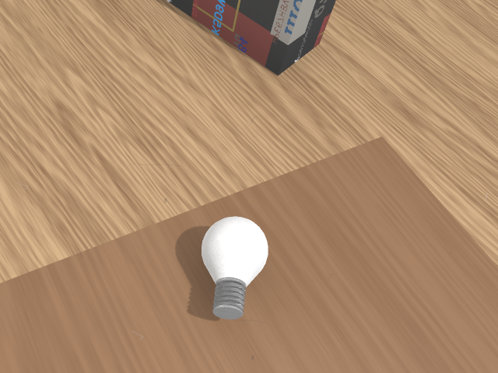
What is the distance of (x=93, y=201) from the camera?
26.8 centimetres

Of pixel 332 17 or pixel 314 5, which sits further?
pixel 332 17

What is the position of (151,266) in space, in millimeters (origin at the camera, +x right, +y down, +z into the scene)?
(-47, 39, 252)

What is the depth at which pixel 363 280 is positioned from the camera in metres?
0.272

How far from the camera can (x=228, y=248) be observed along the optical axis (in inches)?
9.20

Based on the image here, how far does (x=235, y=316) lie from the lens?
23.1cm

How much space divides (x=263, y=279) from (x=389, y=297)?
66 millimetres

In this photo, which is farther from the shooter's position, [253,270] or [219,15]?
[219,15]

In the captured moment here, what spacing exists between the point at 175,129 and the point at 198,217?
0.063 meters

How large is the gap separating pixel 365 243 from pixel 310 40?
0.155 meters

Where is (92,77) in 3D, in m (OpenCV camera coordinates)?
(-0.095, -0.066, 0.320)

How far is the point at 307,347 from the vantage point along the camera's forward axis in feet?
0.801

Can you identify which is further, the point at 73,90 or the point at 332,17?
the point at 332,17

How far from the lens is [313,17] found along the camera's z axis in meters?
0.341

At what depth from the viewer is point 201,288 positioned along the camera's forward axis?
0.823 feet

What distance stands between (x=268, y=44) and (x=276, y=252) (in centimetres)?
14.6

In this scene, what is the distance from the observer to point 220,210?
28.0 centimetres
